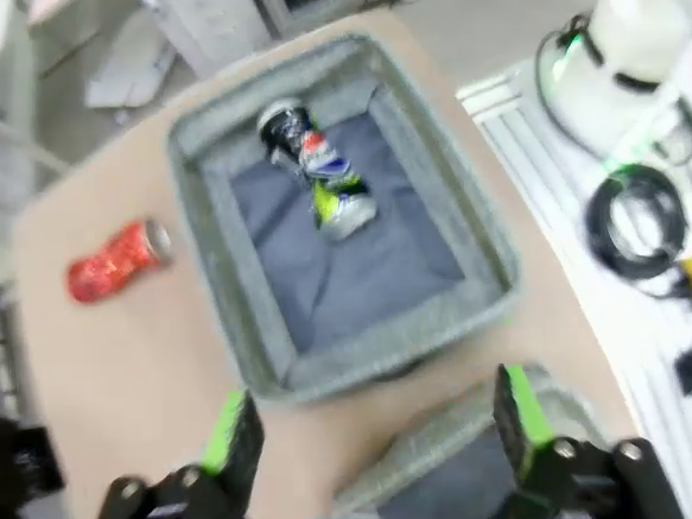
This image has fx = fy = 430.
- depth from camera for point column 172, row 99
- Around 60.3 inches.
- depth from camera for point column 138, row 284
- Around 16.9 inches.
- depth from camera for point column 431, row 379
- Around 14.1 inches.
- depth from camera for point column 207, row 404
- Around 15.2 inches.
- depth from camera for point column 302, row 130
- Around 14.8 inches.
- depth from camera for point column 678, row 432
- Around 16.0 inches.
